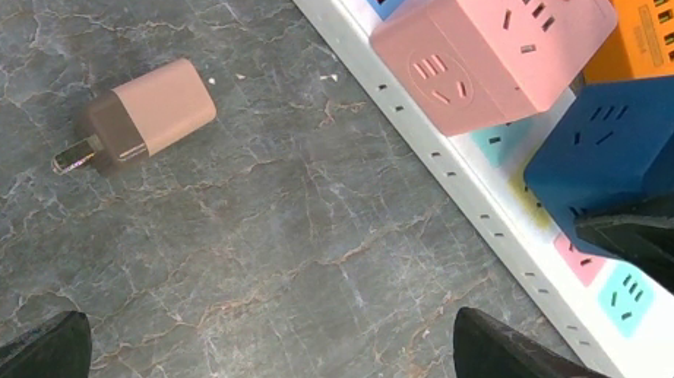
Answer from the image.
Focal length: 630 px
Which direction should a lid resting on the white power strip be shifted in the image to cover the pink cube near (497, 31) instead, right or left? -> left
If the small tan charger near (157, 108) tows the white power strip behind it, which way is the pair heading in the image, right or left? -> left
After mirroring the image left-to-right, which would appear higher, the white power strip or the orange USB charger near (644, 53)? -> the orange USB charger
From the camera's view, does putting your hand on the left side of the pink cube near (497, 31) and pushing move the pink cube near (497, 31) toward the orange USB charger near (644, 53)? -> yes
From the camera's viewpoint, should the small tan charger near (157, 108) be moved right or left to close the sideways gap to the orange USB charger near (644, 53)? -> right
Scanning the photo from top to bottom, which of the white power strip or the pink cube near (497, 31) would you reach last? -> the white power strip
